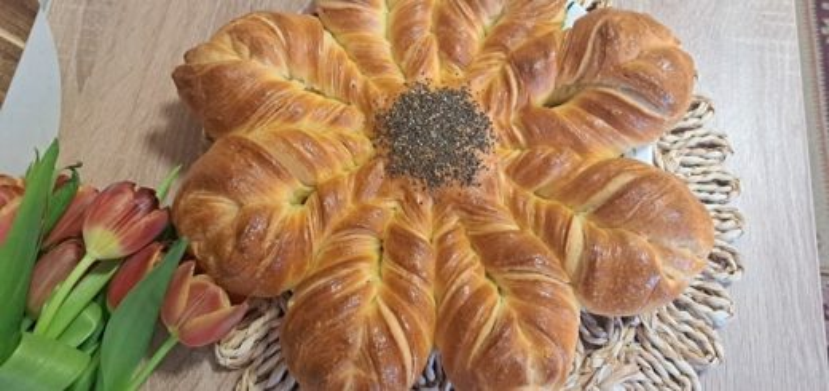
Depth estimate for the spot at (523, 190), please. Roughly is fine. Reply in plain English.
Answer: The distance between the camera and the spot at (523, 190) comes out to 913 mm.
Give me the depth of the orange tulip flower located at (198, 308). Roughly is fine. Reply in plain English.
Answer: Seen from the camera, the orange tulip flower located at (198, 308) lies at a depth of 887 mm.
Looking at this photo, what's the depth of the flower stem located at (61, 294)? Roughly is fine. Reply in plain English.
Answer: The estimated depth of the flower stem located at (61, 294) from the camera is 884 mm.
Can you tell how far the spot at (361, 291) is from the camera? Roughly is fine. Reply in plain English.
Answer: The estimated depth of the spot at (361, 291) from the camera is 869 mm.
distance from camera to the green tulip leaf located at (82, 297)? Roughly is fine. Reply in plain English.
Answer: Along the camera's viewing axis, the green tulip leaf located at (82, 297) is 897 mm out.
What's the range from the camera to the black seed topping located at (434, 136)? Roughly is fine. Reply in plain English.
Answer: The distance from the camera to the black seed topping located at (434, 136) is 913 mm.
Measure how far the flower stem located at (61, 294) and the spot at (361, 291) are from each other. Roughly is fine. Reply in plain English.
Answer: The segment joining the flower stem located at (61, 294) and the spot at (361, 291) has a length of 200 mm.
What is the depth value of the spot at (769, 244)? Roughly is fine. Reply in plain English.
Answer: The picture puts the spot at (769, 244) at a depth of 977 mm.
